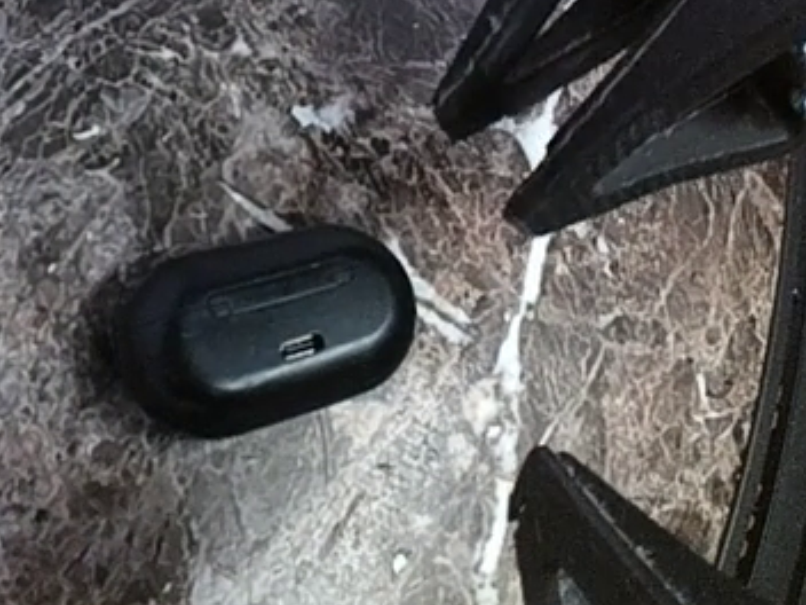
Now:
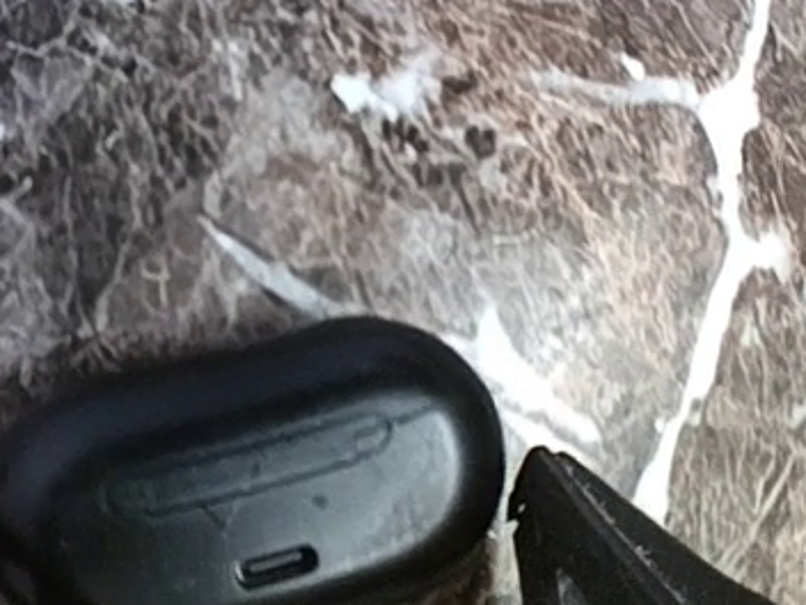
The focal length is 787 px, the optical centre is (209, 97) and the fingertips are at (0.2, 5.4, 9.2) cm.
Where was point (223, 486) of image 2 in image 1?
[269, 300]
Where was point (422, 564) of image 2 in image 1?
[377, 357]
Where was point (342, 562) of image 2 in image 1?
[336, 347]
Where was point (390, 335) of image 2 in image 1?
[348, 233]
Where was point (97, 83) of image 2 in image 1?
[154, 104]
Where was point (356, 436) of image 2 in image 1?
[337, 274]
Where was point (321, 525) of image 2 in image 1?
[323, 324]
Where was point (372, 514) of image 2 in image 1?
[349, 320]
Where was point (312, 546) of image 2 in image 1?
[320, 334]
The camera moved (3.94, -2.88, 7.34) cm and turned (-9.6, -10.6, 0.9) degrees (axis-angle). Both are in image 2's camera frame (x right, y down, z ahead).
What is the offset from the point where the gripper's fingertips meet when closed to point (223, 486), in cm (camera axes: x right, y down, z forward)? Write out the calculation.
In image 1: (269, 300)
Lens distortion: too large to triangulate
Depth ≈ 8.0 cm
Right of the camera ≈ 0.1 cm
Down from the camera ≈ 4.3 cm
From the fingertips = (right, down, depth) - fingertips = (0.1, 4.3, 8.0) - (0.2, 5.4, 9.2) = (-0.1, -1.1, -1.2) cm
Would the fingertips close on that exact spot? maybe
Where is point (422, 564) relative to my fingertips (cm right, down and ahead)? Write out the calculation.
In image 1: (377, 357)
Lens distortion: too large to triangulate
Depth ≈ 8.0 cm
Right of the camera ≈ 2.5 cm
Down from the camera ≈ 5.5 cm
From the fingertips = (right, down, depth) - fingertips = (2.5, 5.5, 8.0) - (0.2, 5.4, 9.2) = (2.3, 0.1, -1.2) cm
Would the fingertips close on that exact spot? maybe
